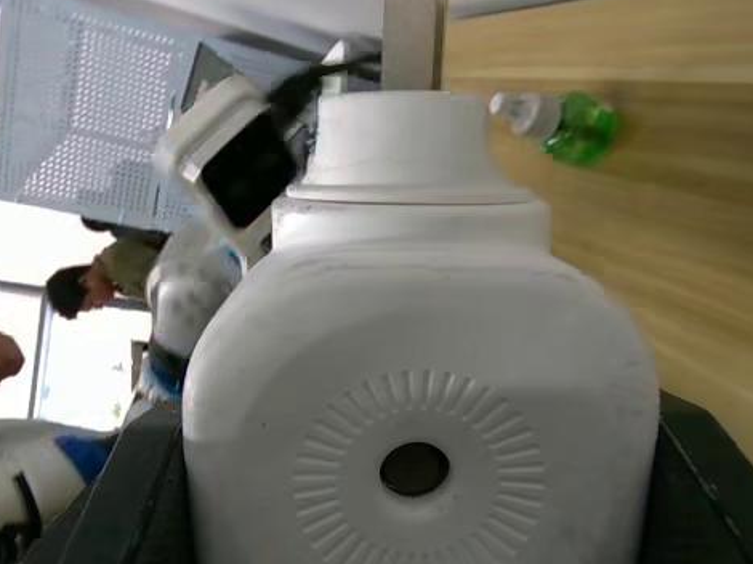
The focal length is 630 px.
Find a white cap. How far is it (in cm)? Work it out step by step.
Pixel: (534, 112)
Opposite edges: (525, 93), (525, 135)
Span in the image = 135 - 93 = 42 px
Real span ≈ 2.4 cm
Depth = focal length * real span / span in the image = 630 * 2.4 / 42 = 36.0 cm
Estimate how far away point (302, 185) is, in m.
0.078
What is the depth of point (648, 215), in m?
0.377
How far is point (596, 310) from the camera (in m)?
0.069
